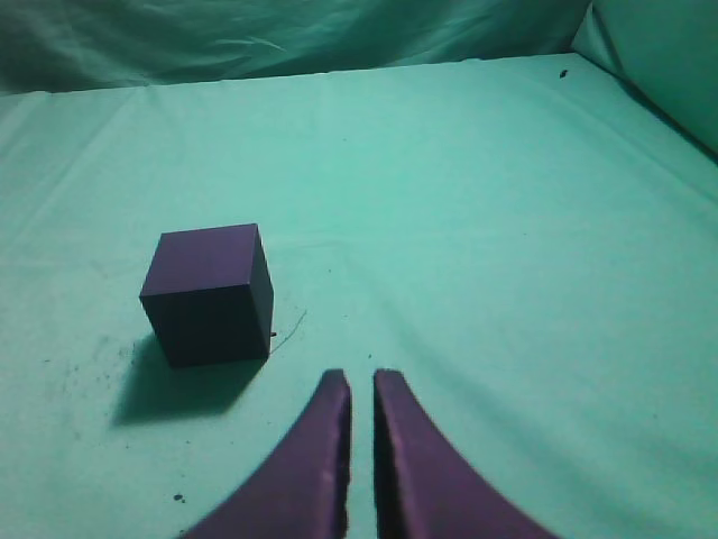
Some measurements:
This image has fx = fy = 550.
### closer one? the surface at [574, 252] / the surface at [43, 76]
The surface at [574, 252].

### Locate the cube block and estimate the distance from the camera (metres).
[210, 292], 0.264 m

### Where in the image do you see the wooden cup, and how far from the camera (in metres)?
I can't see the wooden cup here.

